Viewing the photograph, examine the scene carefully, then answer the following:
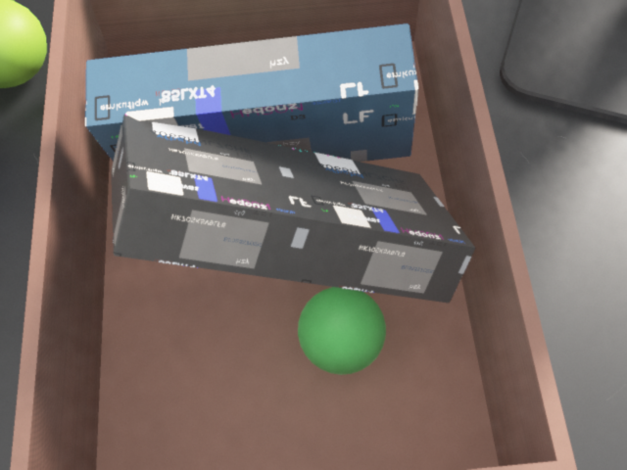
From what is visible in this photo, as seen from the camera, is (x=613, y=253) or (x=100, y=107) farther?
(x=613, y=253)

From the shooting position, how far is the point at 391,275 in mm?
411

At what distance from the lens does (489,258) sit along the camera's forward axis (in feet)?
1.483

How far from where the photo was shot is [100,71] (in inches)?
17.04

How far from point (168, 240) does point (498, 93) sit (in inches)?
13.50

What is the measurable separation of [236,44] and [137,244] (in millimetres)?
134

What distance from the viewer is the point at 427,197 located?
0.456 meters

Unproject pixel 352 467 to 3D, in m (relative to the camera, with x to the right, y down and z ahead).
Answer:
(0.023, 0.141, 0.474)

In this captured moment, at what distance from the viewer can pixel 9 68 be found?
586 mm

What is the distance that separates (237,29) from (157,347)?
25.5 cm

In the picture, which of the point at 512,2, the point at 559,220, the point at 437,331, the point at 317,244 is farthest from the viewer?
the point at 512,2

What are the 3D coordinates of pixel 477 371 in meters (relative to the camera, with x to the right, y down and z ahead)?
(0.105, 0.088, 0.502)

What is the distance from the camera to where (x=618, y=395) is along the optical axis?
49.6 cm

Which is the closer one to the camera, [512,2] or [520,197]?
[520,197]

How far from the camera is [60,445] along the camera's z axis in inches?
16.24

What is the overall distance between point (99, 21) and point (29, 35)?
0.054 metres

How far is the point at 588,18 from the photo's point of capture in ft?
2.084
